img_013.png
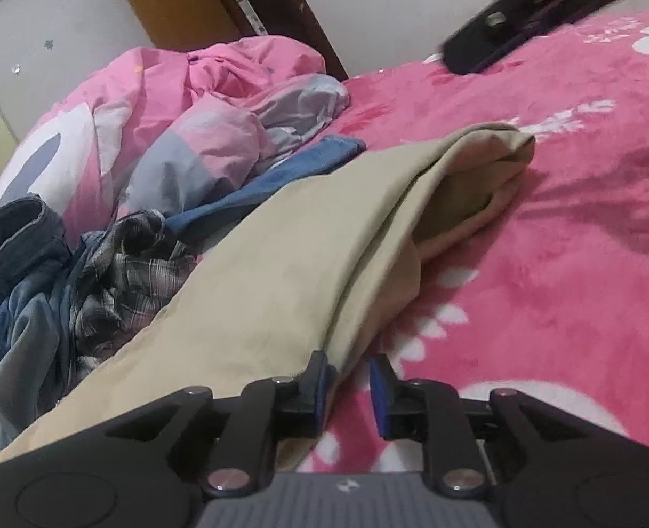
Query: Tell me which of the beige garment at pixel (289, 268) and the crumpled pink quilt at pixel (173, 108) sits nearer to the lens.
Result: the beige garment
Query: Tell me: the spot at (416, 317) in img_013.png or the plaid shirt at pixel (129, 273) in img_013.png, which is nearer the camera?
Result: the spot at (416, 317) in img_013.png
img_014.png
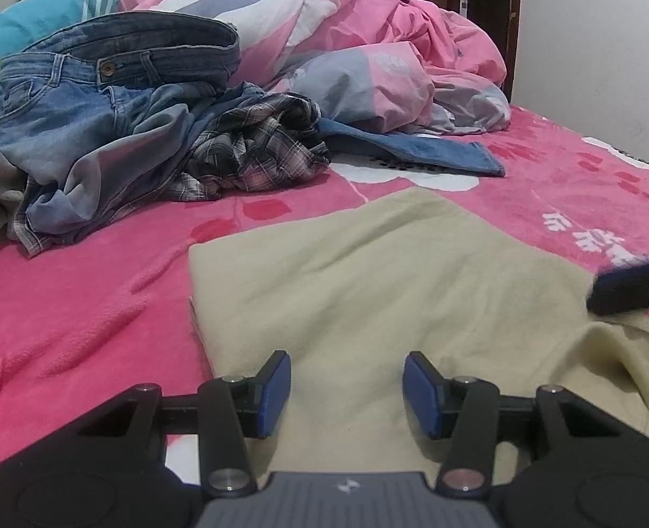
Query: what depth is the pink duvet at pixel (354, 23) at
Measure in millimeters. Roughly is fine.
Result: 685 mm
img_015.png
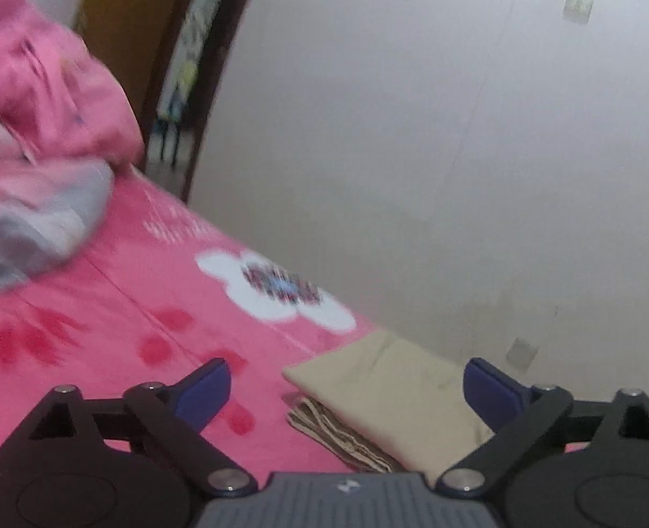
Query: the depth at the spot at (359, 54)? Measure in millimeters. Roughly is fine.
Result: 1330 mm
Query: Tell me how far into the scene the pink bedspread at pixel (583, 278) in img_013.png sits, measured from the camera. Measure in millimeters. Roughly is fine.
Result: 144 mm
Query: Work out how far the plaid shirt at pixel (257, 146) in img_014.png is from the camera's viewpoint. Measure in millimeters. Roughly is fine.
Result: 427 mm
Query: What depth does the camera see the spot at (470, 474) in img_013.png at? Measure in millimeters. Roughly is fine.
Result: 60 mm
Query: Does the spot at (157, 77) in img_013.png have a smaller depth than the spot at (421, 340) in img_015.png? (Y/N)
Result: Y
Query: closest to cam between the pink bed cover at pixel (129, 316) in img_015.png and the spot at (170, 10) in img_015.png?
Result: the pink bed cover at pixel (129, 316) in img_015.png
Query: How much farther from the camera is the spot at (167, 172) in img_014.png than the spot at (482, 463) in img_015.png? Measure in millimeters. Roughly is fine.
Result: 355 mm
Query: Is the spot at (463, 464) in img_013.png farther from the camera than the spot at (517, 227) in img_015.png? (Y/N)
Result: N
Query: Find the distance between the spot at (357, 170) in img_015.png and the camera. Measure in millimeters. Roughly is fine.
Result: 1389 mm
